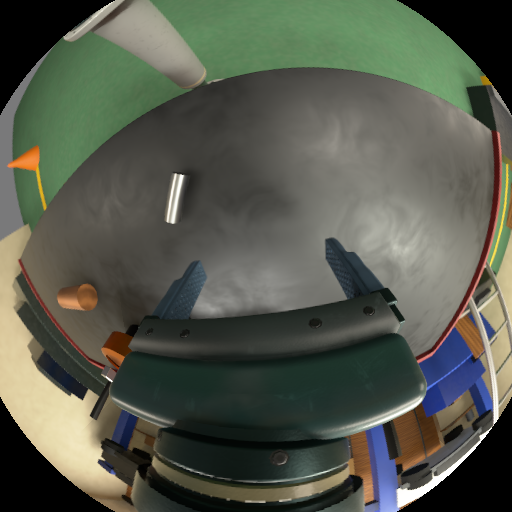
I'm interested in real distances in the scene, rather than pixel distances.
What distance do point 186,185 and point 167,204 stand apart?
0.091 ft

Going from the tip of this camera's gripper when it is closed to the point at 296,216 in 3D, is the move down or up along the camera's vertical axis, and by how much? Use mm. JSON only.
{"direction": "up", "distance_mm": 45}

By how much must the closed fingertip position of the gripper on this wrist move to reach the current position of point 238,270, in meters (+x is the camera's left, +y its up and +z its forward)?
(0.027, -0.015, 0.063)

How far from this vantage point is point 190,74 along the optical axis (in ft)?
1.003

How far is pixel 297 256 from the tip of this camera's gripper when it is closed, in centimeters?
6.6

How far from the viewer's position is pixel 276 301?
0.237 meters

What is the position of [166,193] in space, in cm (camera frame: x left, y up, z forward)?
(10.1, 7.1, 17.3)

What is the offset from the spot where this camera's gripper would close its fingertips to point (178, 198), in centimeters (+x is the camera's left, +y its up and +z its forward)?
(8.3, 6.1, 0.6)

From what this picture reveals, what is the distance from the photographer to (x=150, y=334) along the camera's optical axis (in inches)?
2.51

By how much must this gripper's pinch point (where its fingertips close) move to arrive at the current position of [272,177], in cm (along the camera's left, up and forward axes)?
(-1.1, 8.1, 1.0)

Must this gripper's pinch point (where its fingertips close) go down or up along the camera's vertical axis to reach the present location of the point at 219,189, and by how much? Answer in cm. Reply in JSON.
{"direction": "up", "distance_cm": 7.2}

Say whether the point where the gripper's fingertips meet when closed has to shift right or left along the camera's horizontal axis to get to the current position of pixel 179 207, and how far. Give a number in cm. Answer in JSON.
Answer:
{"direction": "left", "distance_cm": 8.4}

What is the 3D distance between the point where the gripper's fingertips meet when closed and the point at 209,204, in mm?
84

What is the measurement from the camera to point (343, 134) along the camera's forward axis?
0.438 feet

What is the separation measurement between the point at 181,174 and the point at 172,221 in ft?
0.164

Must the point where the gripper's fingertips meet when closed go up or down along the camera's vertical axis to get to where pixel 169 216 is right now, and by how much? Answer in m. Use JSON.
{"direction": "up", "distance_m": 0.044}

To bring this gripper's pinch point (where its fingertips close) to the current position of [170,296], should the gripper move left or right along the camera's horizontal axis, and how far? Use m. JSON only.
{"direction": "left", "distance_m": 0.065}

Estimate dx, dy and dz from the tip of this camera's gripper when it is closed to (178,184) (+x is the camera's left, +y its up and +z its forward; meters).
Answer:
(0.081, 0.073, -0.002)

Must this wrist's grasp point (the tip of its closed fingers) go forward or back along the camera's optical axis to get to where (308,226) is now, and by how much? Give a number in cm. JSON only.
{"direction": "forward", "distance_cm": 3.2}

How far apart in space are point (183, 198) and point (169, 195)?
0.050 feet
